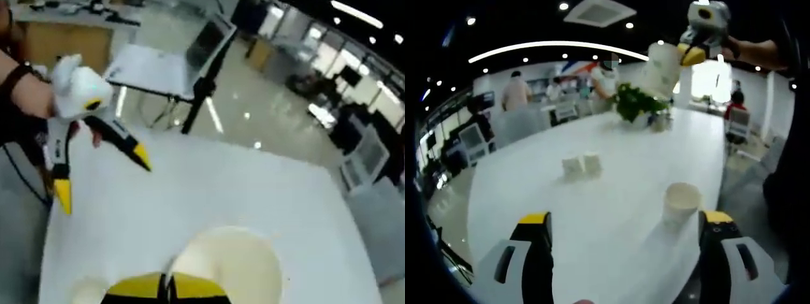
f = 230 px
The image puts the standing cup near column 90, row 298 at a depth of thirty-one centimetres.
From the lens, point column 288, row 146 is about three hundred eleven centimetres away.
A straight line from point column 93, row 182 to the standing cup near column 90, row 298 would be twenty-seven centimetres long.
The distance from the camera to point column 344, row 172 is one hundred ninety-seven centimetres.
